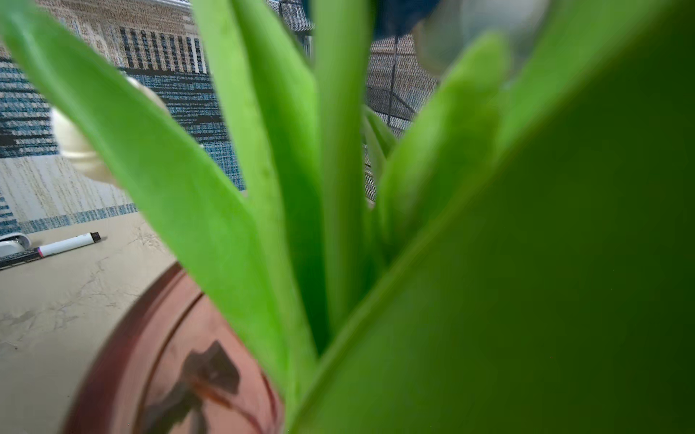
Estimate depth: the spot at pixel (120, 41). Reply in plain English. Answer: Around 449 mm.
depth from camera for the spot at pixel (482, 360)
Reply in plain English. Answer: The camera is 62 mm from the spot at pixel (482, 360).
Find the distance between the spot at pixel (120, 41) and the spot at pixel (215, 136). Reply in plain English. Answer: Somewhere around 217 mm.
What is the distance between the camera and the spot at pixel (188, 90)? Reply in plain English. Answer: About 539 mm from the camera.
At what distance from the camera does the spot at pixel (552, 417) appear? Reply in plain English. Answer: Estimated at 60 mm.
What depth does the camera see the spot at pixel (215, 136) at? Reply in plain English. Answer: Somewhere near 606 mm.
